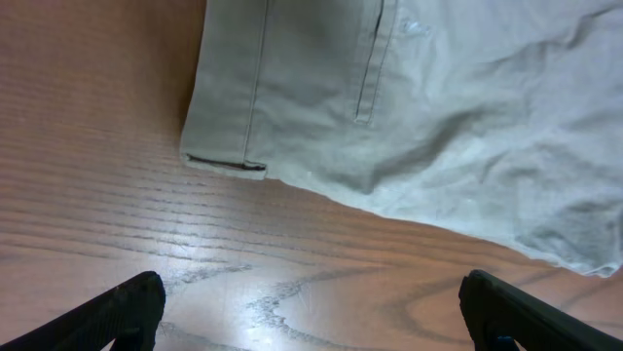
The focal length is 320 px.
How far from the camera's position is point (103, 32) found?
0.182 meters

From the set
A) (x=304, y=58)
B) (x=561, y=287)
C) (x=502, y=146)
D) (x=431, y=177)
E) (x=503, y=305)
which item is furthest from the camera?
(x=561, y=287)

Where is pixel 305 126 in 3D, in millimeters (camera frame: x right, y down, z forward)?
(-6, -34, 219)

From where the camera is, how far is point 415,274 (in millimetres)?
267

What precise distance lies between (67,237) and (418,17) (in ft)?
0.899

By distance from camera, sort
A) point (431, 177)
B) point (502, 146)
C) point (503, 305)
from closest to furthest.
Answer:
point (503, 305) → point (431, 177) → point (502, 146)

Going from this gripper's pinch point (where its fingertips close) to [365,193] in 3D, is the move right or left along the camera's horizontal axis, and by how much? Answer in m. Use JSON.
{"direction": "right", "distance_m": 0.039}

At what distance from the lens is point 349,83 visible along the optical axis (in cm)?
22.5

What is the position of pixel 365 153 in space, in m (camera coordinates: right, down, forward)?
(0.038, -0.016, 0.231)

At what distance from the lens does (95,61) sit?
183mm

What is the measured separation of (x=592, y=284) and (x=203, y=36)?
0.434 meters

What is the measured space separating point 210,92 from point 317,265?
145 millimetres

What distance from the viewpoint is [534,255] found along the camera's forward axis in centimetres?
29.8

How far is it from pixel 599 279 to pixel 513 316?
1.215 feet

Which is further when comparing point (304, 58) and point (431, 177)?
point (431, 177)

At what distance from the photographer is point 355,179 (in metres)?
0.237

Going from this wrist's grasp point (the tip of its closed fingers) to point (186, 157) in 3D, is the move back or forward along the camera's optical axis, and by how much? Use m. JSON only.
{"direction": "forward", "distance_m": 0.100}

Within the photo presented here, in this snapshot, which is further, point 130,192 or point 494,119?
point 494,119

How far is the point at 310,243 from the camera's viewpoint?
0.237m

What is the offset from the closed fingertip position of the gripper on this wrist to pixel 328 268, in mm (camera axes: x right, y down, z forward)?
(12, 38, 149)

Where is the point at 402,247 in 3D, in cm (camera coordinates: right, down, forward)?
(7.3, 5.8, 25.9)

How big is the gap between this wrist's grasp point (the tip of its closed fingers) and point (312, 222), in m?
0.140

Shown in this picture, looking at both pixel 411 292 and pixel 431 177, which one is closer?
pixel 431 177

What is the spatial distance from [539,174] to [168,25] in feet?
1.058

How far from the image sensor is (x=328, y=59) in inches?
8.64

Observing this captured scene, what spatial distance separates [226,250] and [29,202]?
0.119 metres

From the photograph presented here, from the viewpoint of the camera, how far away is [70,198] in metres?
0.191
